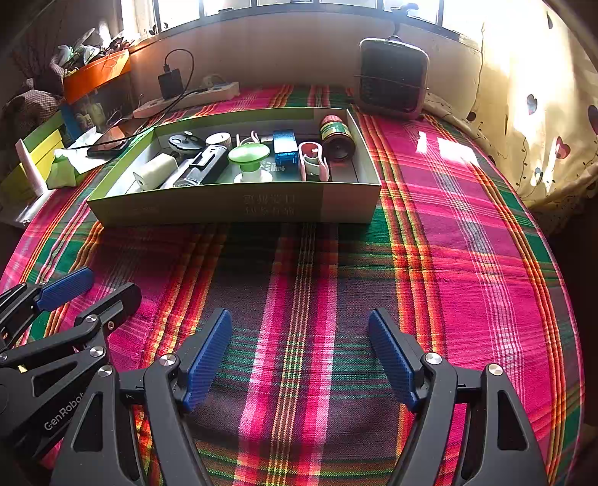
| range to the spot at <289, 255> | 0.150 m |
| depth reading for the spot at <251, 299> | 0.131 m |
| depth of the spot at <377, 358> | 0.107 m |
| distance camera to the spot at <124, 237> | 0.162 m |
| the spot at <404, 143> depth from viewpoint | 0.261 m |
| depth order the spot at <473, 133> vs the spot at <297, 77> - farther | the spot at <297, 77> |
